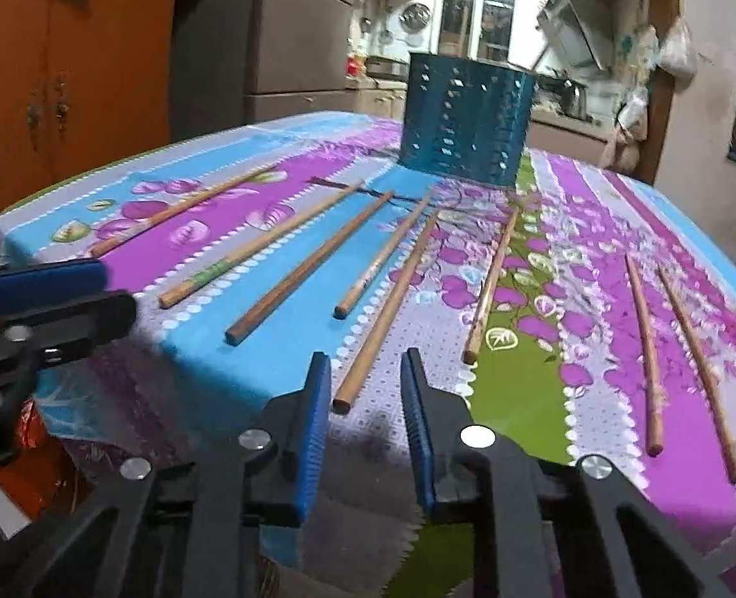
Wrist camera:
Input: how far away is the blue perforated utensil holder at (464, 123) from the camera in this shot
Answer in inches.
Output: 15.5
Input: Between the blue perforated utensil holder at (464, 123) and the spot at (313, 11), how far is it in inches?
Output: 37.5
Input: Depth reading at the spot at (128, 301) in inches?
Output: 4.7
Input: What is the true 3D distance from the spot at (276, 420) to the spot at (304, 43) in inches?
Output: 48.7
